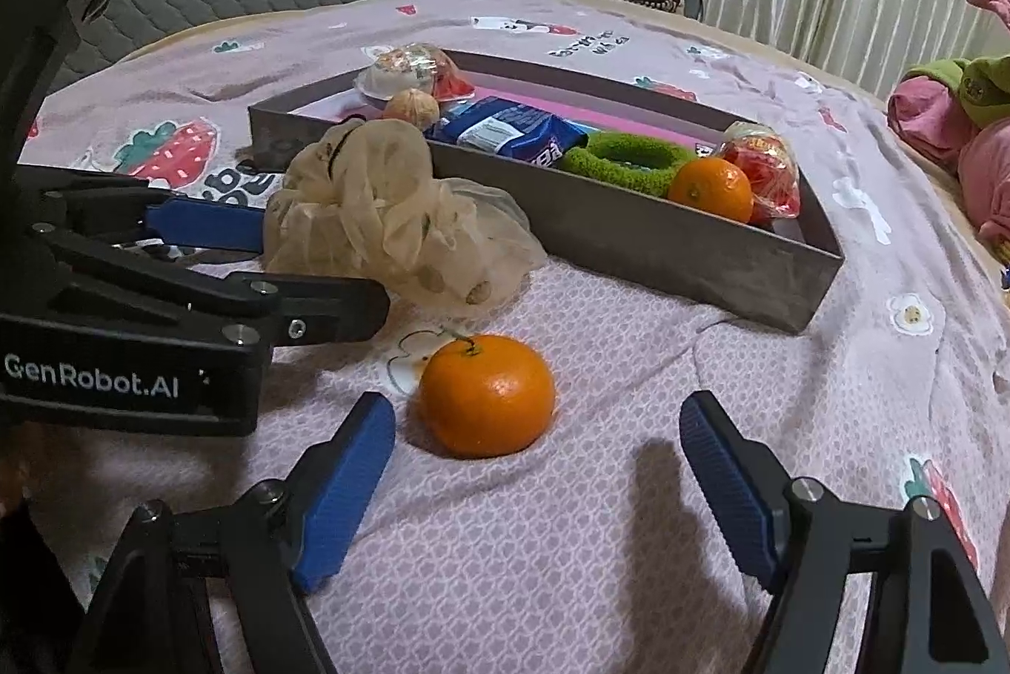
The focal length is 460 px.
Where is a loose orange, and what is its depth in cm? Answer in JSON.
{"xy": [487, 396], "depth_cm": 11.2}
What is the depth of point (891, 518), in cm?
6.0
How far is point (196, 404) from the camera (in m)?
0.06
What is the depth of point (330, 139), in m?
0.14
